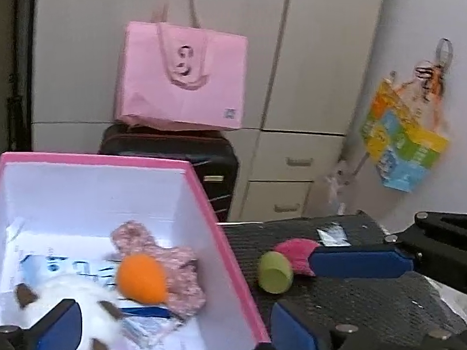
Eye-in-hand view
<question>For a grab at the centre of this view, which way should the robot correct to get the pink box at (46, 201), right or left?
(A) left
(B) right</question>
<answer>(A)</answer>
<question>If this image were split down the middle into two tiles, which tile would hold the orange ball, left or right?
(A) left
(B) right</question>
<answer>(A)</answer>
